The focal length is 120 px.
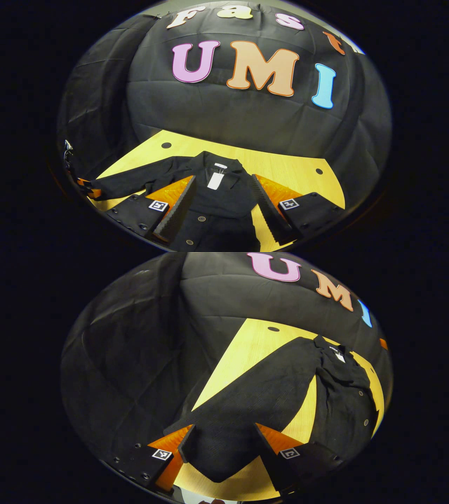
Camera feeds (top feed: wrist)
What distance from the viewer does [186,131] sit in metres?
0.740

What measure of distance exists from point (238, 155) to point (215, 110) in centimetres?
31.0

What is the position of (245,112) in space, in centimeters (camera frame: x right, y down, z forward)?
(12.6, -15.0, 59.6)

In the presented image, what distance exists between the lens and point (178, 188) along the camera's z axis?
0.105 m

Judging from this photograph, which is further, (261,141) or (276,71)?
(261,141)

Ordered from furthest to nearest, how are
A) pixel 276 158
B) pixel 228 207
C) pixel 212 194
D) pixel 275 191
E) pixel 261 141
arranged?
pixel 261 141 → pixel 276 158 → pixel 212 194 → pixel 228 207 → pixel 275 191

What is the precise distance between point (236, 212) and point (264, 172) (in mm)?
262

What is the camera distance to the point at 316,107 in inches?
18.25

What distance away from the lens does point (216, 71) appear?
51.2cm

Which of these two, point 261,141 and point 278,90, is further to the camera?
point 261,141

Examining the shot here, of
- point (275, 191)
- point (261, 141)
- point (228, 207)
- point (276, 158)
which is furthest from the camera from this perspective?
point (261, 141)

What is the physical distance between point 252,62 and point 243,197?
651mm

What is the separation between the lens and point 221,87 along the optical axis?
0.554 meters

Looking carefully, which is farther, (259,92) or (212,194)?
(259,92)

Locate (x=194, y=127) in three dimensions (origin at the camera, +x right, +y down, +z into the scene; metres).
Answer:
(-0.171, -0.072, 0.713)

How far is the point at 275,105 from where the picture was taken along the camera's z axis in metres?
0.536

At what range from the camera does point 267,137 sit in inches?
24.89

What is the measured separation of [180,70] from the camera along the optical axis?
1.766 ft

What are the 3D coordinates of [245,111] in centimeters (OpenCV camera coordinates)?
(12.7, -16.0, 59.1)

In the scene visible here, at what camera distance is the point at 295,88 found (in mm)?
461

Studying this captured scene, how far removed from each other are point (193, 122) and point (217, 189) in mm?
489

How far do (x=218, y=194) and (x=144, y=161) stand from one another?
378 mm

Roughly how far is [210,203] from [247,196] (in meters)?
0.121
